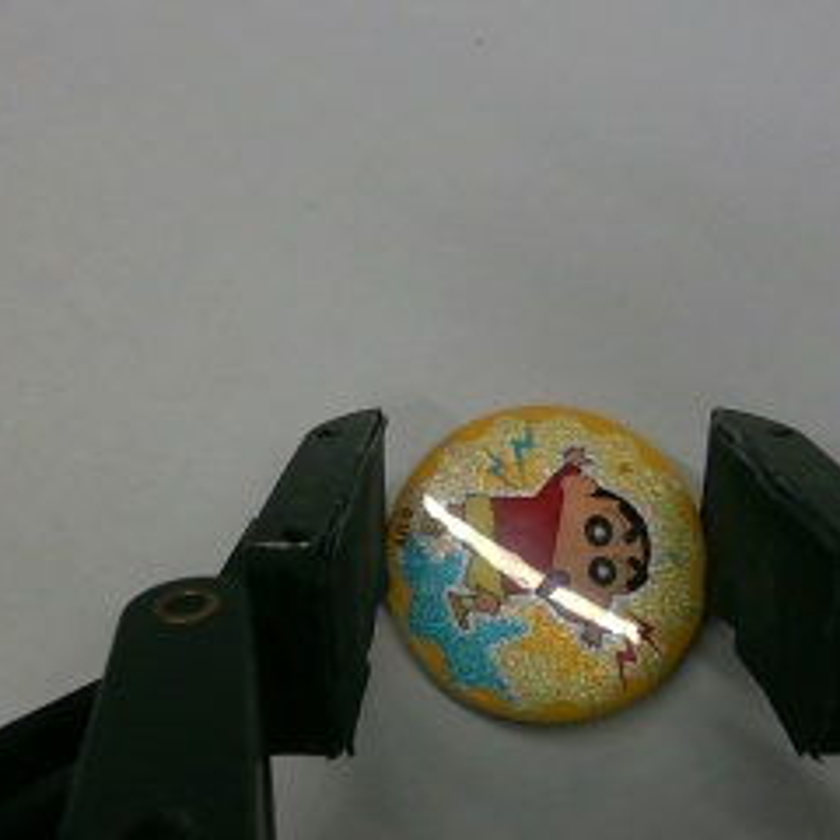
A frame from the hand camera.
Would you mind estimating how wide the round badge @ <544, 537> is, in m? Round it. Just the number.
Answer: 0.04
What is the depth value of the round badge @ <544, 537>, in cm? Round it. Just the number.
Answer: 9
